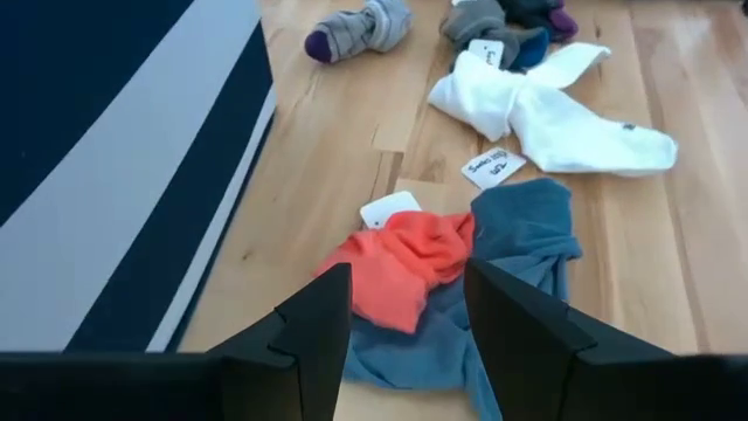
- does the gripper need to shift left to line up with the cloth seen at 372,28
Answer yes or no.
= yes
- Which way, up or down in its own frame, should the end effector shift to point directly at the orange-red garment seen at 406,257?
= down
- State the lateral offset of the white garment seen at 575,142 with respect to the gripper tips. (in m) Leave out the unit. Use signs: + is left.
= -0.163
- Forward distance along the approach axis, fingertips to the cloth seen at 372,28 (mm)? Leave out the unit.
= 380
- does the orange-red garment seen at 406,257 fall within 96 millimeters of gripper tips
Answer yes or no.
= no
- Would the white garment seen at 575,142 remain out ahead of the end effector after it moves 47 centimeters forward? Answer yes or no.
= no
